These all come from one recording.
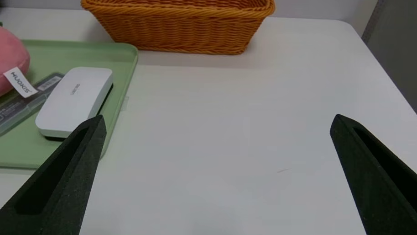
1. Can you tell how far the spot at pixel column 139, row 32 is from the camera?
18.6 inches
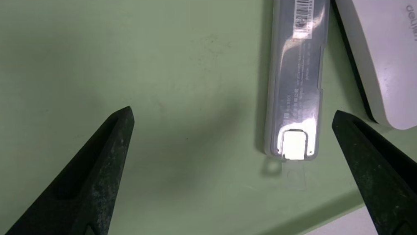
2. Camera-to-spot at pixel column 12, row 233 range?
2.5 inches
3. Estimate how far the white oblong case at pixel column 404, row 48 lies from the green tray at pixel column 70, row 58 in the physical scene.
8.7 inches
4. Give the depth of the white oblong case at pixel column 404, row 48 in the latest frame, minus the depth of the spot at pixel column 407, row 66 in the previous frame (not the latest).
-23.2 inches
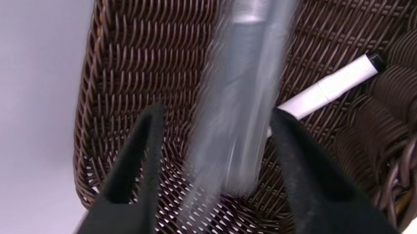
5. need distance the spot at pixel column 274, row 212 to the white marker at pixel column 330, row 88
4.4 inches
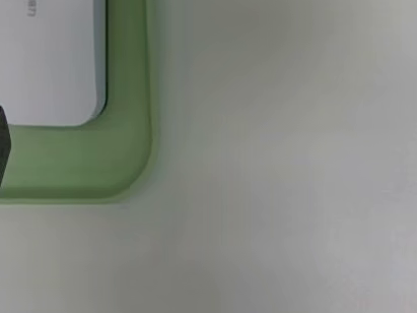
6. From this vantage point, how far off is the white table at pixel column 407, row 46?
12.5 inches
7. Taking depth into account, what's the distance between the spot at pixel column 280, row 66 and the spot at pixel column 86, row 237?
5.5 inches
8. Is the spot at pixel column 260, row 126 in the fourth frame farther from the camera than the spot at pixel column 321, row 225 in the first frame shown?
yes
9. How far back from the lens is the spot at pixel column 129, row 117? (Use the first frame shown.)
14.7 inches
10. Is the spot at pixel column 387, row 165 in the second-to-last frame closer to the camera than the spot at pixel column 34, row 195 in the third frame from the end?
yes
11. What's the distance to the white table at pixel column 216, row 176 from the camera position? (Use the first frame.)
12.4 inches
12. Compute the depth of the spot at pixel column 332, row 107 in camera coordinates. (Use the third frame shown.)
8.1 inches
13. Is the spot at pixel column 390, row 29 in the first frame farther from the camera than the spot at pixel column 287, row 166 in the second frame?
yes
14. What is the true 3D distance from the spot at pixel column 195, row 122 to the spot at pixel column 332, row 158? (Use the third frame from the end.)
4.1 inches
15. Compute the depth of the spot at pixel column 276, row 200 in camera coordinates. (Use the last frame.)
13.2 inches
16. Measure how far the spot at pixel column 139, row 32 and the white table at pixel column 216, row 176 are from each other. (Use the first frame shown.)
11.0 inches
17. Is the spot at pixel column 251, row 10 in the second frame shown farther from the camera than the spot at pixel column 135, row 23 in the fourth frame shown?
no
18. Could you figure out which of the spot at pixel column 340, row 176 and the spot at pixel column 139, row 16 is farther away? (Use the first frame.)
the spot at pixel column 139, row 16
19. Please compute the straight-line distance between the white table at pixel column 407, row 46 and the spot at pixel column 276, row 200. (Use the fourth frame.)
3.9 inches
